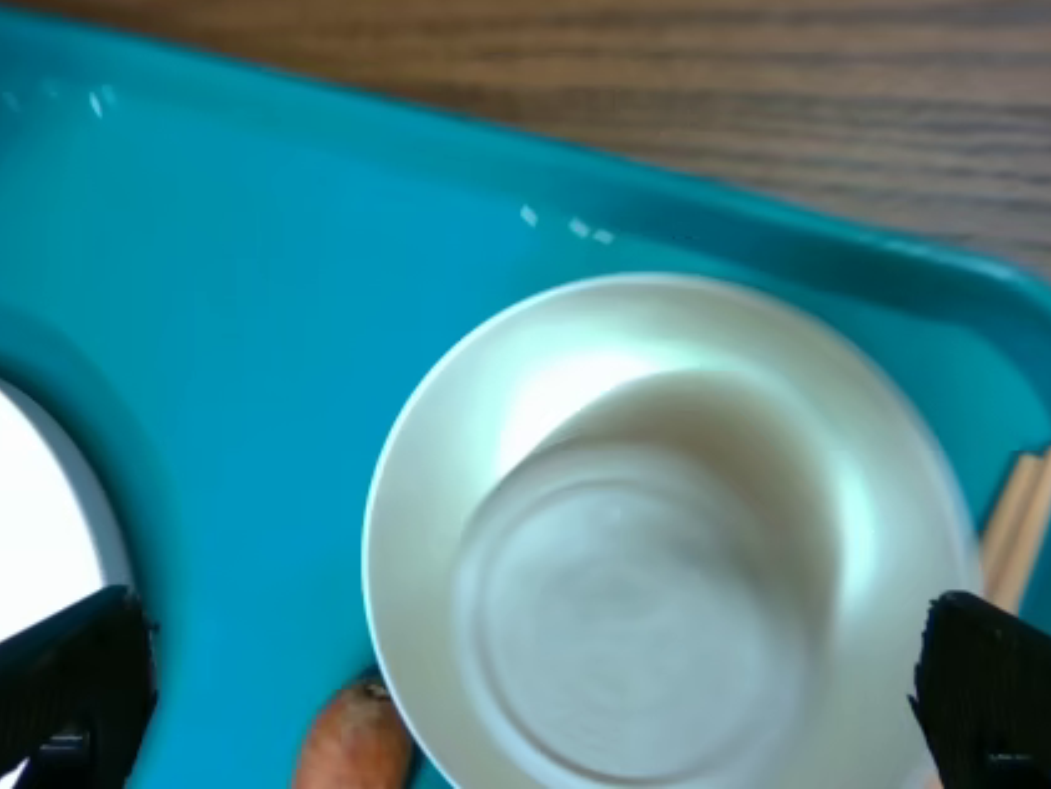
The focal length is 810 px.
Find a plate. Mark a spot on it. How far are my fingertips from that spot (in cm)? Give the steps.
Where the fingertips would meet: at (531, 634), depth ≈ 9.5 cm
Plate: at (671, 364), depth ≈ 15.8 cm
Ahead = object depth − fingertip depth = 15.8 − 9.5 = 6.3 cm
Right of the fingertips ≈ 2.7 cm
Down from the fingertips ≈ -3.0 cm
Distance = √(ahead² + right² + down²) = √(6.3² + 2.7² + (-3.0)²) = 7.5 cm
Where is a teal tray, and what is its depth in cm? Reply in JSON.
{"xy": [183, 232], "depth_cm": 25.1}
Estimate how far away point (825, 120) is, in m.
0.197
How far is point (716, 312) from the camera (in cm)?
15.5
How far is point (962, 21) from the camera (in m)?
0.188
